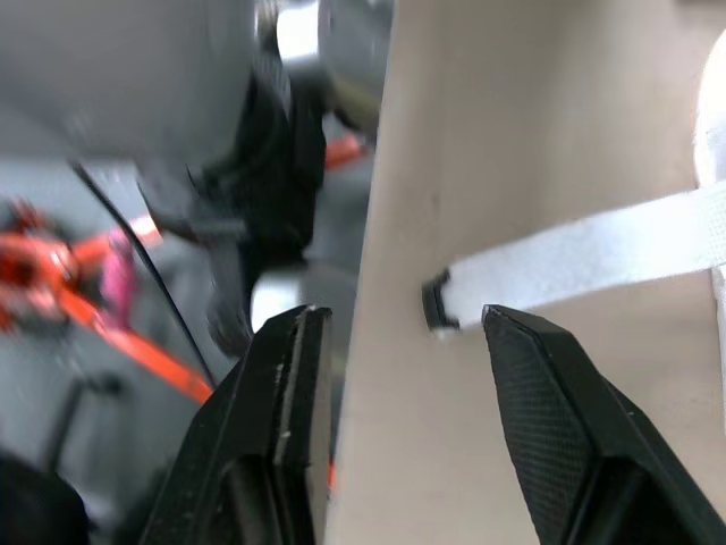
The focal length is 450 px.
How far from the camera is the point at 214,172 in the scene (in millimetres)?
289

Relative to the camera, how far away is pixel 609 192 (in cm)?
17.7

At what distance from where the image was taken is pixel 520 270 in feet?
0.557

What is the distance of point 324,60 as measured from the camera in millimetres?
337

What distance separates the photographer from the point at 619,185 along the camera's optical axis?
17.8cm

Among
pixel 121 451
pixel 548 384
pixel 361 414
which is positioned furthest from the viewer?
pixel 121 451

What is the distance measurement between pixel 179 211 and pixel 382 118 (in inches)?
7.15

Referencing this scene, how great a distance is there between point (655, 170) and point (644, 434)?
0.154m

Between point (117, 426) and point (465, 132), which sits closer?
point (465, 132)

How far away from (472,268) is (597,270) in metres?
0.046

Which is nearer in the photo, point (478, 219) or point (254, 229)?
point (478, 219)

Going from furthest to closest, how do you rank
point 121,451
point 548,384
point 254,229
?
1. point 121,451
2. point 254,229
3. point 548,384

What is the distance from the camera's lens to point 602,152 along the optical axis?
7.20 inches

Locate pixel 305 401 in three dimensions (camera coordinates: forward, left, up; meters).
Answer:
(0.064, 0.008, -0.018)

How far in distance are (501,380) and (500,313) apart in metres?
0.014

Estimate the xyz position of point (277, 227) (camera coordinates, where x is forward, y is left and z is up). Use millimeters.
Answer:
(329, 64, 35)

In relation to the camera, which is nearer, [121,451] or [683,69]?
[683,69]

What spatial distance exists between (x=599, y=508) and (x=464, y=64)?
7.65 inches

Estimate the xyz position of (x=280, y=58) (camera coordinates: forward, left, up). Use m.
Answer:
(0.325, 0.061, 0.160)

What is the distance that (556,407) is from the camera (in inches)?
2.64

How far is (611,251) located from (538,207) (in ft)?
0.107

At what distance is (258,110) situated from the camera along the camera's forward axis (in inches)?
11.57

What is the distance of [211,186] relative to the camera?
300 mm
